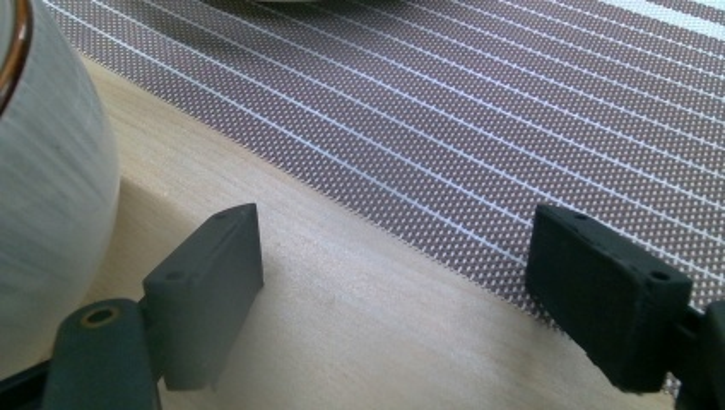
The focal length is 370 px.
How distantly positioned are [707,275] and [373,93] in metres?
0.118

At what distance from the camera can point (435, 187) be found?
119 mm

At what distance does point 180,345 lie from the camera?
0.061m

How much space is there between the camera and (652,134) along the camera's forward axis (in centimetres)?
13.1

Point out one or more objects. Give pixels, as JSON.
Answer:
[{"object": "bowl", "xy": [43, 171]}]

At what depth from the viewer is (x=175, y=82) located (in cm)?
14.2

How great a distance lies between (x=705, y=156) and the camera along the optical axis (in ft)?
0.412

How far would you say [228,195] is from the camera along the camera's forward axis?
0.386 ft

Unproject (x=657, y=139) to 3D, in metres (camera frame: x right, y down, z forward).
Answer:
(0.104, -0.023, 0.129)

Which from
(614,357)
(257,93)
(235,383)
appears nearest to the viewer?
(614,357)

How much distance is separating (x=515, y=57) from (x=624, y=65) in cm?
4.4

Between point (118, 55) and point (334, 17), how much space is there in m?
0.090

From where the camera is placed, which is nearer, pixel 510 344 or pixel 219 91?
pixel 510 344

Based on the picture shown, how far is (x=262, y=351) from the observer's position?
0.312ft

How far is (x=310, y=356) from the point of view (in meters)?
0.094

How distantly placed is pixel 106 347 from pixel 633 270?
8.2 cm

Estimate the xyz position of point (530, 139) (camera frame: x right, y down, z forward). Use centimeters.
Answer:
(5.9, -2.2, 12.9)

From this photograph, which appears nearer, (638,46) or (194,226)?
(194,226)
